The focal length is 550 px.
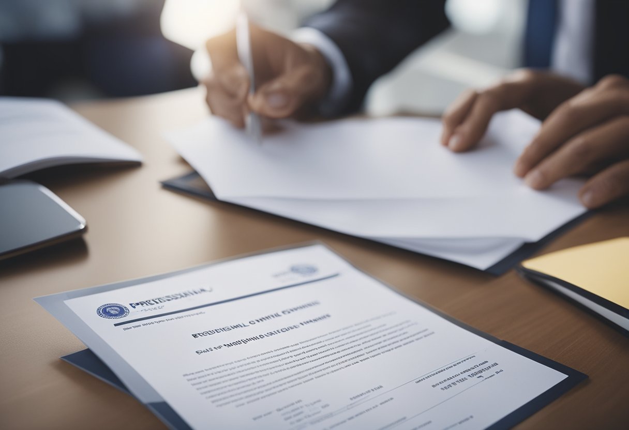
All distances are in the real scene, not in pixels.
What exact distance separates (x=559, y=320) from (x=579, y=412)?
107 millimetres

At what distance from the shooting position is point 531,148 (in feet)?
2.12

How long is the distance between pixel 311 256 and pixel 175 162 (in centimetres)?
31

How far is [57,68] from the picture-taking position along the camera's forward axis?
1.87 metres

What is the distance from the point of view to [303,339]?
365 mm

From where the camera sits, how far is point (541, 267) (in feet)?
1.51

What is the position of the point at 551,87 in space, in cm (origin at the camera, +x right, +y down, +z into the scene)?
(36, -19, 84)

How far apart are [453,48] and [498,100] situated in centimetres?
262

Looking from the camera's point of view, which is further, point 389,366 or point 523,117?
point 523,117

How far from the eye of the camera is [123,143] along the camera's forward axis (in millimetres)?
770

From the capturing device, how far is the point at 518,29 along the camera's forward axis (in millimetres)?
2996

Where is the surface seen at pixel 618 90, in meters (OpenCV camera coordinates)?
(0.39, -0.16, 0.71)

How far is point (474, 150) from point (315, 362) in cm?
46

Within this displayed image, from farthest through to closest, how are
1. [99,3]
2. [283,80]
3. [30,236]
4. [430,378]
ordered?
[99,3]
[283,80]
[30,236]
[430,378]

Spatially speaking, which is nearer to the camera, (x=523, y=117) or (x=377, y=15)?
(x=523, y=117)

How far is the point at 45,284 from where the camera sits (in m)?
0.43

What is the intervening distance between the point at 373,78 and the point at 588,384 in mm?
804

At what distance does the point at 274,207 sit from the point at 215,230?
69 millimetres

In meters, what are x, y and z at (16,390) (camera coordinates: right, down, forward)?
(-0.17, 0.10, 0.32)

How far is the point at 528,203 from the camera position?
0.58m

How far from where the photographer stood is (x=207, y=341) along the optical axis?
35cm

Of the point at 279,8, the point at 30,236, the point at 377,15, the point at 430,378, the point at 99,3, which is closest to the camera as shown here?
the point at 430,378

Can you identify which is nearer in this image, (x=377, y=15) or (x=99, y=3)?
(x=377, y=15)
